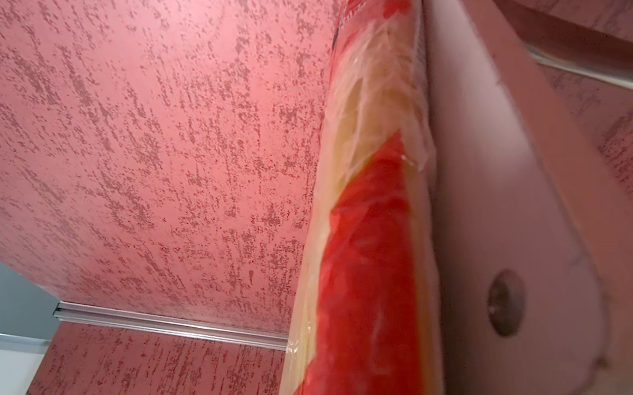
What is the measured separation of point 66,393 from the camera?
2.755ft

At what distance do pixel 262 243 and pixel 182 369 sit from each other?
1.793 ft

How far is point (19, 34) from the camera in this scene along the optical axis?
318mm

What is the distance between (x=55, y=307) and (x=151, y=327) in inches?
10.75

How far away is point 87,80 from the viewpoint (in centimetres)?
34.2

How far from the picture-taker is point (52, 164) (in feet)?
1.465

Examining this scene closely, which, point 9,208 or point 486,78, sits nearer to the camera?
point 486,78

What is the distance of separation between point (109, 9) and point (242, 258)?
0.369 meters

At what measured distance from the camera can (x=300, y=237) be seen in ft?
1.664

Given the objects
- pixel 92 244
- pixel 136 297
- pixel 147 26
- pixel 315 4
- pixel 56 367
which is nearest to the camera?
pixel 315 4

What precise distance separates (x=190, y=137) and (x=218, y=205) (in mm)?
111

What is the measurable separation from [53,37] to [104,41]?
0.040 metres

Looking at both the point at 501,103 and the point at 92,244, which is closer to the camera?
the point at 501,103

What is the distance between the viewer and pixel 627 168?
323 mm

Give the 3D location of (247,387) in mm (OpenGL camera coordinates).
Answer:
(-167, -445, -880)

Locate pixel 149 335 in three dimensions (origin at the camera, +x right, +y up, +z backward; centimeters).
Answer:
(-41.2, -32.8, -92.5)

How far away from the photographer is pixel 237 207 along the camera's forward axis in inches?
18.44

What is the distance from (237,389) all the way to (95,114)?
28.37 inches

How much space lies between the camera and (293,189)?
1.380ft

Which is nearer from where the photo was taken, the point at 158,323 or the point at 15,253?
the point at 15,253

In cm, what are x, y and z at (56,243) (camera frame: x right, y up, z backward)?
(-41.1, -7.3, -62.3)

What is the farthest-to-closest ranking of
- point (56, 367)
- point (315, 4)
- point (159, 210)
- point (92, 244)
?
point (56, 367) → point (92, 244) → point (159, 210) → point (315, 4)

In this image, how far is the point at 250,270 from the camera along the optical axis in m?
0.615
